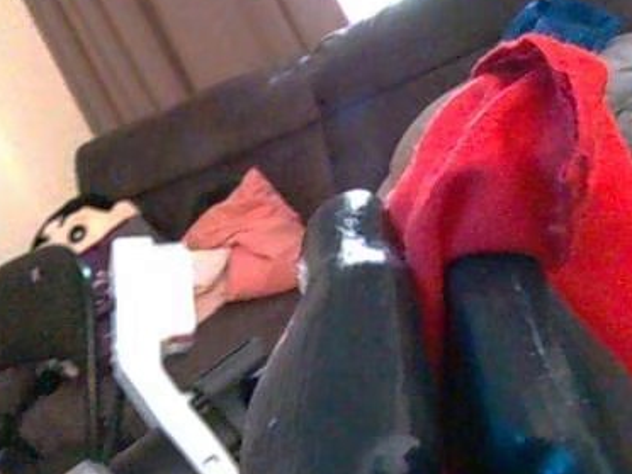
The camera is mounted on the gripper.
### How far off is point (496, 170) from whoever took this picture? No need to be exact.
7 centimetres

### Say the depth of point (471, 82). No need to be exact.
8 centimetres

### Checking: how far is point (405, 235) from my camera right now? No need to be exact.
8 centimetres

